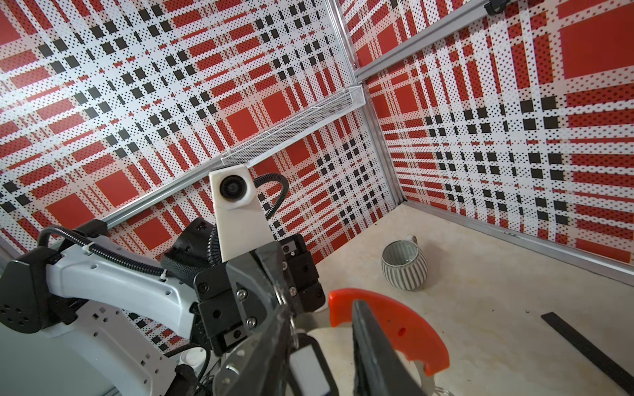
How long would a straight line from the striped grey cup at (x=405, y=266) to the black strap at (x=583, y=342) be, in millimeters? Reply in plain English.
The Euclidean distance from the striped grey cup at (x=405, y=266) to the black strap at (x=583, y=342) measures 257 millimeters.

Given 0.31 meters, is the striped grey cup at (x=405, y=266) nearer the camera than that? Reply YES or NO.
NO

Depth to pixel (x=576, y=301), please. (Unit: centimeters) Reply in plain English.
Pixel (x=576, y=301) lies at roughly 35.8 centimeters from the camera.

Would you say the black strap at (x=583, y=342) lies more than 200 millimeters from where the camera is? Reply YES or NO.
YES

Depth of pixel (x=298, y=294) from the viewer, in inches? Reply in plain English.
Measured from the camera, pixel (x=298, y=294) is 8.0 inches away.

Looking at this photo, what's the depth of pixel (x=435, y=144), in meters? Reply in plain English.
Pixel (x=435, y=144) sits 0.628 meters from the camera.

